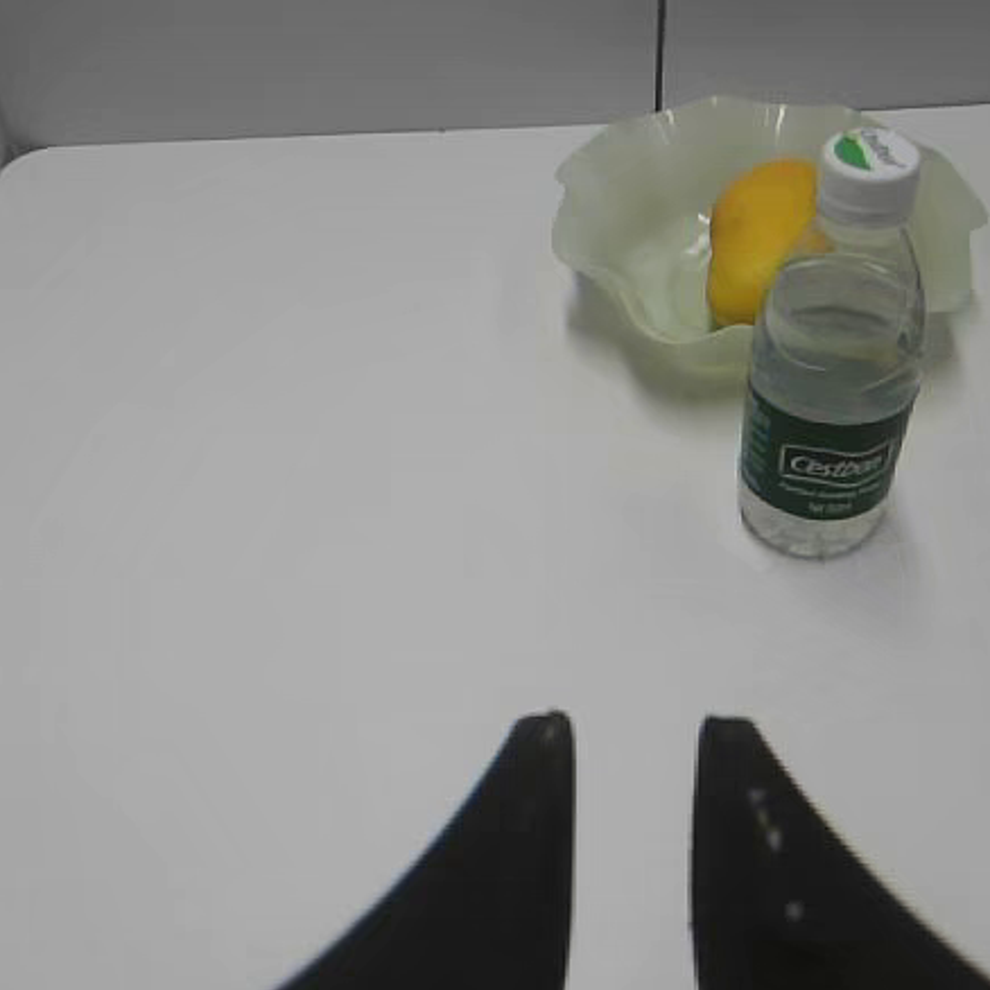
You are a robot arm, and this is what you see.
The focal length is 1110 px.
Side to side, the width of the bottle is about 57 mm.
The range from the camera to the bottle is 380 mm.
